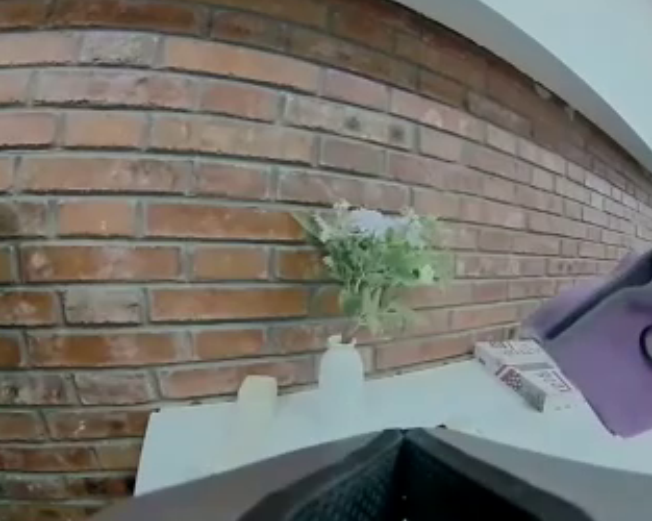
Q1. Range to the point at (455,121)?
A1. Approximately 575 millimeters.

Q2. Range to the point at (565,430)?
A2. Approximately 346 millimeters.

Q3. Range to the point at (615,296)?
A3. Approximately 149 millimeters.

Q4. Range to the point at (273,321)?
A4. Approximately 493 millimeters.

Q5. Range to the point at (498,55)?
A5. Approximately 550 millimeters.

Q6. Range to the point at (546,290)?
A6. Approximately 744 millimeters.

